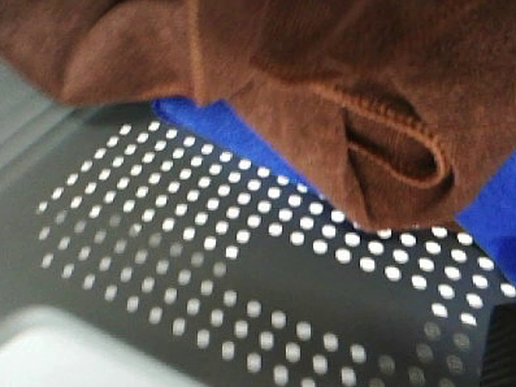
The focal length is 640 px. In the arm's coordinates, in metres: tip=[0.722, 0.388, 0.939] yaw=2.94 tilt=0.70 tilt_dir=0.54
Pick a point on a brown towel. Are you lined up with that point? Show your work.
Brown towel: pixel (334, 21)
Where the gripper would land if lowered vertically: (435, 54)
Error right in the image ≈ -0.025 m
Error up in the image ≈ 0.013 m
Image right, in the arm's axes = (cos(yaw), sin(yaw)) = (cos(2.94), sin(2.94)) = (-0.980, 0.200)
Image up, in the arm's axes = (-sin(yaw), cos(yaw)) = (-0.200, -0.980)
Move = error right * image right + error up * image up = -0.025 * (-0.980, 0.200) + 0.013 * (-0.200, -0.980) = (0.022, -0.018) m
Goal = tip + move = (0.722, 0.388) + (0.022, -0.018) = (0.744, 0.370) m
Distance to move = sqrt(0.022^2 + (-0.018)^2) = 0.028 m
Lined up (within 0.02 m)? 0.028 >= 0.02, so no
